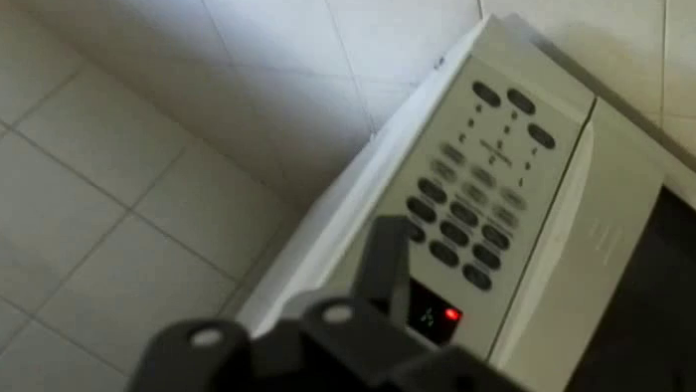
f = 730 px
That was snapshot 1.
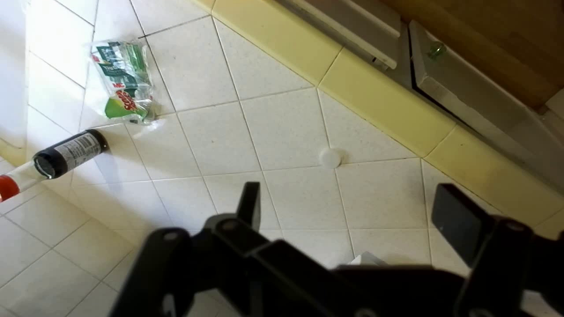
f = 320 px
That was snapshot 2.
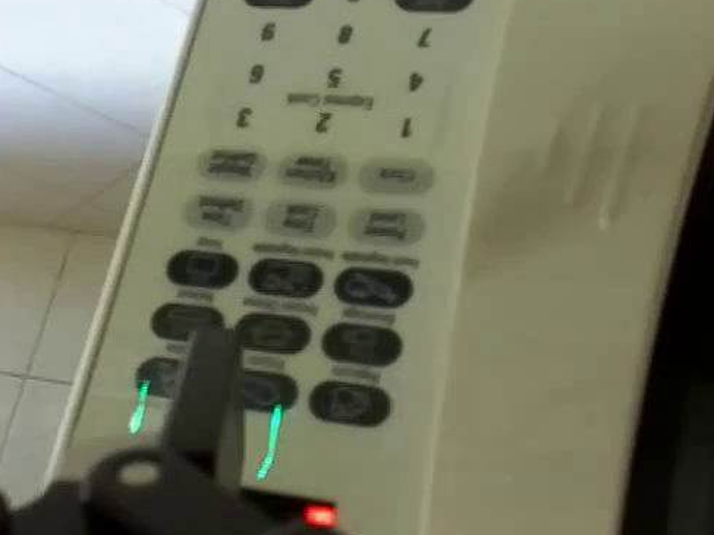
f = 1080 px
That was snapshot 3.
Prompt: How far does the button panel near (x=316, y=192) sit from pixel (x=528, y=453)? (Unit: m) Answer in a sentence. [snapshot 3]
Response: They're about 0.076 m apart.

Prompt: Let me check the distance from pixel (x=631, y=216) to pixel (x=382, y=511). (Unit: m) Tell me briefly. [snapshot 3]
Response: About 0.067 m.

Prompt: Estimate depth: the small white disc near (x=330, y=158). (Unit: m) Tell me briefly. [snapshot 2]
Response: Depth: 0.425 m.

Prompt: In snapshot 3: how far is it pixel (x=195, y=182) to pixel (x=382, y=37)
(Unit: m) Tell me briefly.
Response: Around 0.051 m.

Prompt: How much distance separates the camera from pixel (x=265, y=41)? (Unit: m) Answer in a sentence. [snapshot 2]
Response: Its depth is about 0.383 m.

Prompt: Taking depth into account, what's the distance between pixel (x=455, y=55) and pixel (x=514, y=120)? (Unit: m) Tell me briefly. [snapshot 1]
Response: 0.051 m or so.

